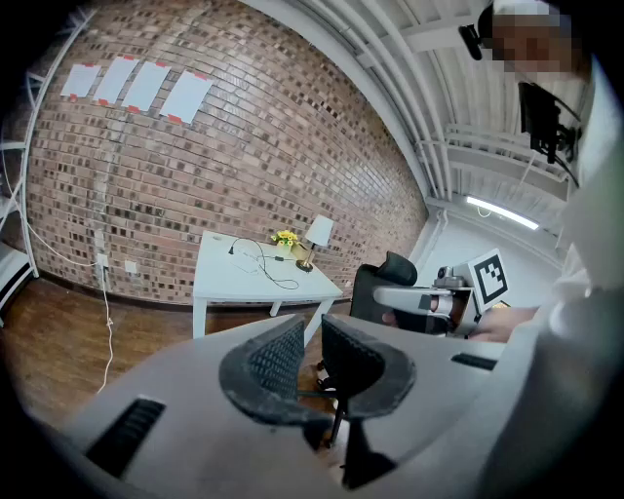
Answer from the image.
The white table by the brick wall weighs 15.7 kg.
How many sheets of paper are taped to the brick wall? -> There are four sheets of paper taped to the brick wall.
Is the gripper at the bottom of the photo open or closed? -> The gripper is slightly open, with a gap between its fingers.
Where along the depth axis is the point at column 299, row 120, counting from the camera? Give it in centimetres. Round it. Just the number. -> 86
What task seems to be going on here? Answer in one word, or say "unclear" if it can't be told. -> Unclear
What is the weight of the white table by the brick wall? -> The white table weighs 15.7 kg.
